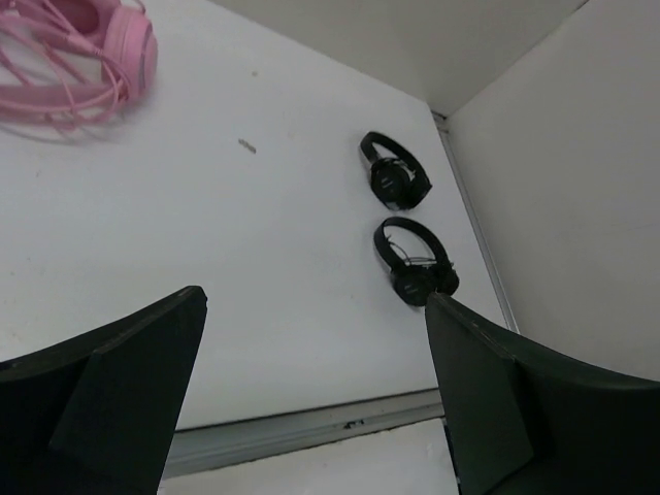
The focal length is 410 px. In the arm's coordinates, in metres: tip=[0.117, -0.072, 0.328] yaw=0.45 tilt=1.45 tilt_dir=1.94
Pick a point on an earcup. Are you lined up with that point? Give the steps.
Earcup: pixel (131, 45)
Spot straight below the gripper: (123, 413)
Error right in the image ≈ -0.106 m
Error up in the image ≈ 0.363 m
Image right, in the arm's axes = (cos(yaw), sin(yaw)) = (cos(0.45), sin(0.45)) = (0.900, 0.435)
Image up, in the arm's axes = (-sin(yaw), cos(yaw)) = (-0.435, 0.900)
Move = error right * image right + error up * image up = -0.106 * (0.900, 0.435) + 0.363 * (-0.435, 0.900) = (-0.253, 0.281) m
New position = tip + move = (0.117, -0.072) + (-0.253, 0.281) = (-0.136, 0.209) m
Length of the move = sqrt((-0.253)^2 + 0.281^2) = 0.378 m
Lined up (within 0.02 m)? 0.378 >= 0.02, so no
